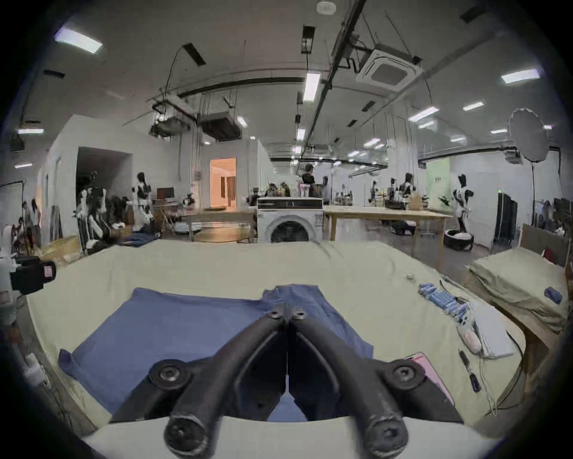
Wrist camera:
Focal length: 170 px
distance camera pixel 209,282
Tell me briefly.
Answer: Pixel 209,282 is at a depth of 0.546 meters.
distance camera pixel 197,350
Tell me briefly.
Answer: Pixel 197,350 is at a depth of 0.261 meters.
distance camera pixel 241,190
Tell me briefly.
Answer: Pixel 241,190 is at a depth of 6.189 meters.
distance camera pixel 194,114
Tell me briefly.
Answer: Pixel 194,114 is at a depth of 4.366 meters.
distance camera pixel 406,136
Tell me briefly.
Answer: Pixel 406,136 is at a depth of 4.836 meters.
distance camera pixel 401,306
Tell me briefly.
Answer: Pixel 401,306 is at a depth of 0.393 meters.
